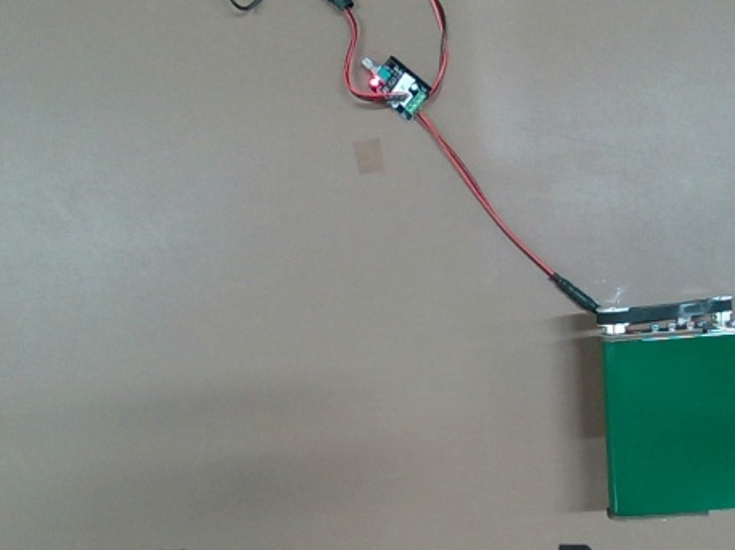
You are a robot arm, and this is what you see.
Q1. Depth estimate for the spot at (254, 391), please. Reply in plain English.
A1. The spot at (254, 391) sits about 599 millimetres away.

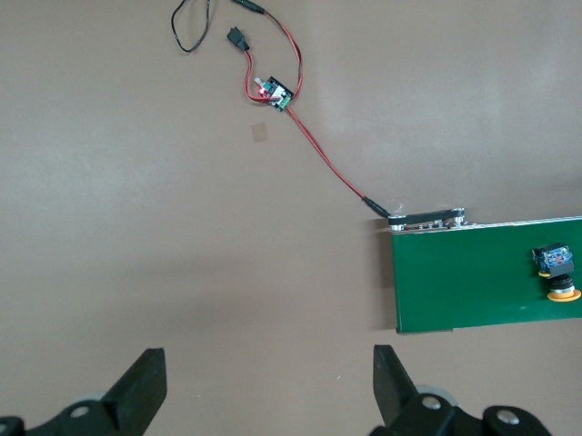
Q2. Depth estimate for the spot at (212, 14), please. Reply in plain English.
A2. The spot at (212, 14) sits about 556 millimetres away.

